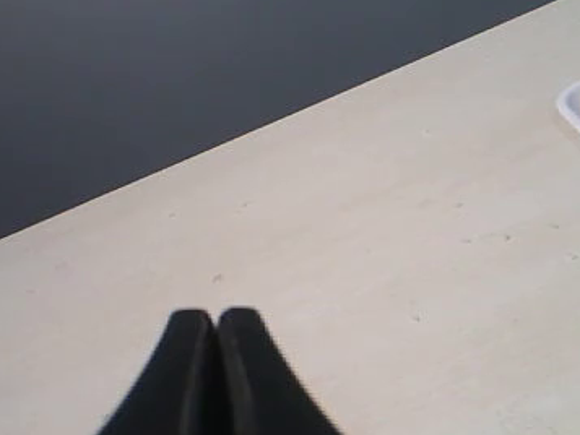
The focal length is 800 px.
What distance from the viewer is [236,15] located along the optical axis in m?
0.923

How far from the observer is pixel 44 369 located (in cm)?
52.2

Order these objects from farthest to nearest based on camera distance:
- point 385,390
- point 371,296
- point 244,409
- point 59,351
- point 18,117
point 18,117 > point 59,351 > point 371,296 > point 385,390 > point 244,409

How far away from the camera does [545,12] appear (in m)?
0.709

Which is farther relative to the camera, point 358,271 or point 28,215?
point 28,215

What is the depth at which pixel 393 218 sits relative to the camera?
520 millimetres

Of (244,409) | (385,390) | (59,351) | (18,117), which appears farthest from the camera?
(18,117)

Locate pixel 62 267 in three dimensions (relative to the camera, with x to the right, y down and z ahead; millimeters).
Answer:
(-181, 40, 629)

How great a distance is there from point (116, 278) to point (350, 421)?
25.1cm

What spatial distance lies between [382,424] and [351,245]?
5.80 inches

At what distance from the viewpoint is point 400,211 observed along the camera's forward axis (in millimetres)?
524

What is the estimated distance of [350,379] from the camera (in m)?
0.416

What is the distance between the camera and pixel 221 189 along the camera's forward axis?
0.638 metres

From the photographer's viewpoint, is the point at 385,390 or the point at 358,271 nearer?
the point at 385,390

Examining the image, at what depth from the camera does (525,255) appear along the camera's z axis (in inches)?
17.65

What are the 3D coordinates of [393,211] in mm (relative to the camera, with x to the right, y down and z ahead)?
(66, -4, 527)

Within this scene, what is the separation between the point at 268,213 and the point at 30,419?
8.41 inches

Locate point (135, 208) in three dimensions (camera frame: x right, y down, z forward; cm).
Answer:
(-13.0, -0.7, 66.7)

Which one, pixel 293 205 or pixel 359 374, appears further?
pixel 293 205

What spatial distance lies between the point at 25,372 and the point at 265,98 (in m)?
0.540

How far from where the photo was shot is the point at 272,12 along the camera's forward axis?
930 mm

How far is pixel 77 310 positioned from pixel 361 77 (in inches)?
21.47

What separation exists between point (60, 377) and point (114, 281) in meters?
0.093
